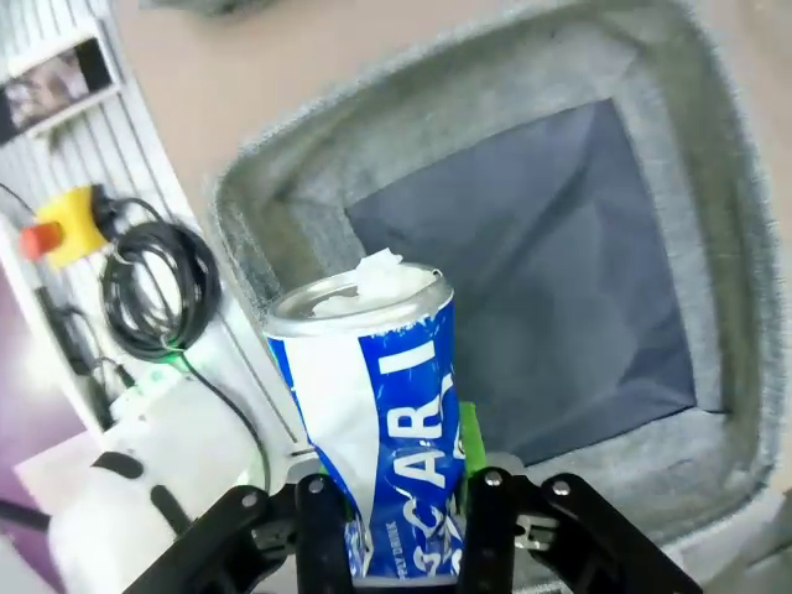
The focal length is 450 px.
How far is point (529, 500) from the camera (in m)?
0.10
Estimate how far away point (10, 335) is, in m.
0.44
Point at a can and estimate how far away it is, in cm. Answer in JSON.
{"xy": [366, 371], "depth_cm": 9.1}
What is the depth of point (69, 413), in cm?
48.2
